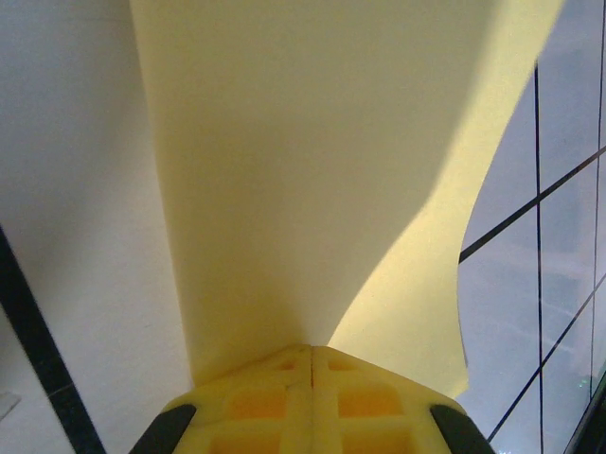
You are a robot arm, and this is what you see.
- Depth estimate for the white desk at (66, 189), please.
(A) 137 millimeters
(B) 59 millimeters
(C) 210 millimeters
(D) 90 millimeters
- B
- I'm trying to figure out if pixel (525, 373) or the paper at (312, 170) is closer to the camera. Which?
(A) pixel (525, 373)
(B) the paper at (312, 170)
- B
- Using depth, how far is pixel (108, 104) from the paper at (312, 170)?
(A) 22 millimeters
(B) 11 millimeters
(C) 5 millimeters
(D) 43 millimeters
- D
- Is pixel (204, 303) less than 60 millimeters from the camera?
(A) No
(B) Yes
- A
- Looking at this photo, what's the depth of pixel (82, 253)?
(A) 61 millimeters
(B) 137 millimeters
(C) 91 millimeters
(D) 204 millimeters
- A
